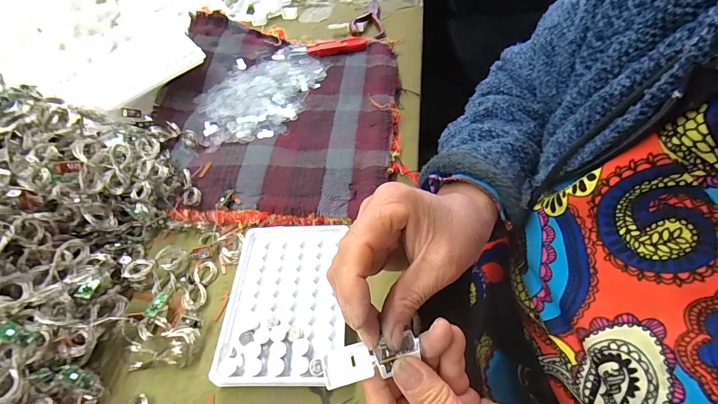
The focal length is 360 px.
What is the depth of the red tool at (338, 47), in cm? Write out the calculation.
Edge pixels: (306, 50), (371, 39)
Physical span parallel to the image plane: about 9.3 cm
Apparent span = sqrt((371 - 306)^2 + (50 - 39)^2) = 66 px
Distance = focal length * physical span / apparent span = 360 * 9.3 / 66 = 50.7 cm
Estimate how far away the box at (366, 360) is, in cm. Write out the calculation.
Edge pixels: (323, 372), (420, 348)
Physical span parallel to the image plane: about 5.7 cm
Apparent span = sqrt((420 - 323)^2 + (372 - 348)^2) = 100 px
Distance = focal length * physical span / apparent span = 360 * 5.7 / 100 = 20.5 cm
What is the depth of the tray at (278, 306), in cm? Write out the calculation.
Edge pixels: (278, 226), (278, 386)
Physical span parallel to the image plane: about 13.0 cm
Apparent span = 386 - 226 = 160 px
Distance = focal length * physical span / apparent span = 360 * 13.0 / 160 = 29.2 cm
